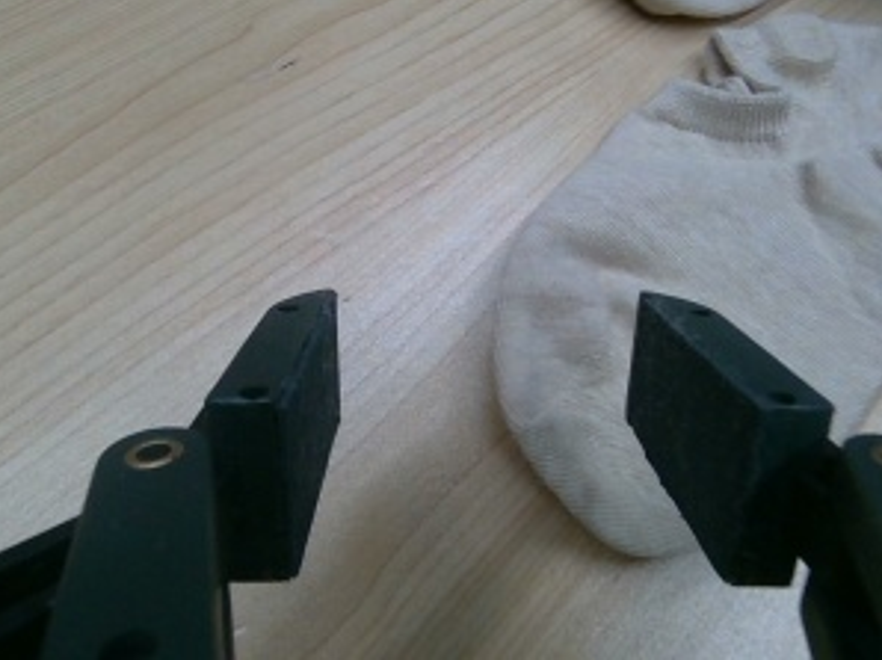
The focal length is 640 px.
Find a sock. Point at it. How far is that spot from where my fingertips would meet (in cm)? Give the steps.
Where the fingertips would meet: at (478, 347), depth ≈ 11.4 cm
Sock: at (773, 199), depth ≈ 15.8 cm
Ahead = object depth − fingertip depth = 15.8 − 11.4 = 4.4 cm
Right of the fingertips ≈ 7.7 cm
Down from the fingertips ≈ -3.3 cm
Straight-line distance = √(ahead² + right² + down²) = √(4.4² + 7.7² + (-3.3)²) = 9.5 cm
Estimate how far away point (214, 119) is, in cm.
17.5
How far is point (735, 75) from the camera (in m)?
0.17
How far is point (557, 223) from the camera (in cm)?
15.1
